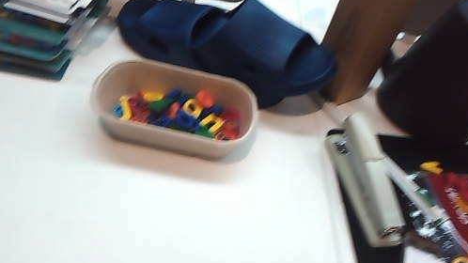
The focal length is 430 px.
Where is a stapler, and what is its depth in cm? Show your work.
Location: (356, 154)
Edge pixels: (343, 124), (396, 244)
Size in the image = √((396 - 343)² + (244 - 124)²) = 131 px
Actual size ≈ 15.2 cm
Distance from the camera = focal length × actual size / size in the image = 430 × 15.2 / 131 = 49.9 cm
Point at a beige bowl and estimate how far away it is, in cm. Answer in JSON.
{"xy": [126, 78], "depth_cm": 53.8}
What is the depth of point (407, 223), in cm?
49.3
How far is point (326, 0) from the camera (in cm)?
84.5
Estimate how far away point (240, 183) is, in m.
0.499
